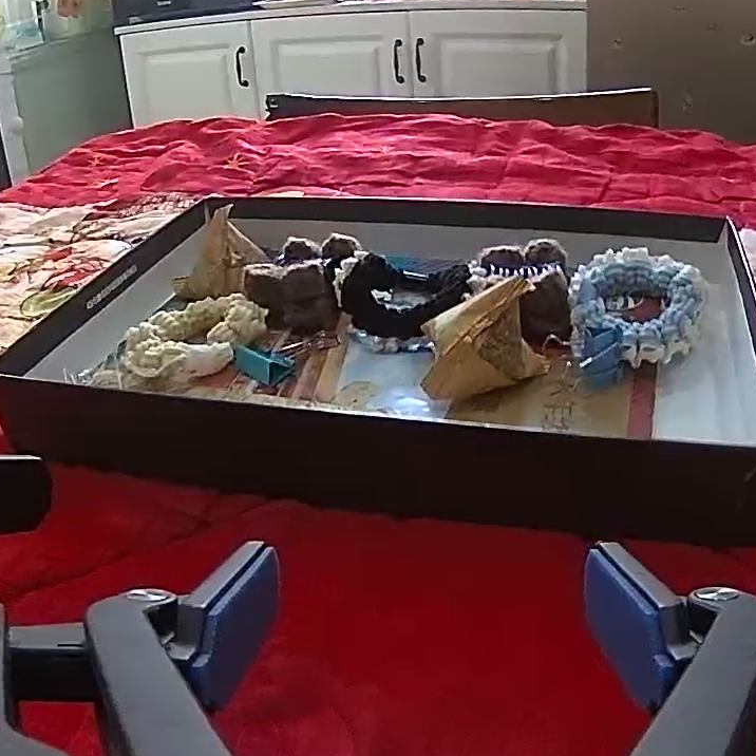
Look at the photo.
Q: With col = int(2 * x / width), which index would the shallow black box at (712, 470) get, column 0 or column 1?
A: column 1
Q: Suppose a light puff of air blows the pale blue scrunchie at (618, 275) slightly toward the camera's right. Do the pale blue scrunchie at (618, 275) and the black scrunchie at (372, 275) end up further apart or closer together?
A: further apart
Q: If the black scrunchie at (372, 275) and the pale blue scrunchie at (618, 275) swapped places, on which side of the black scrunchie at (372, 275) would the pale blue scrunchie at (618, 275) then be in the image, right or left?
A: left
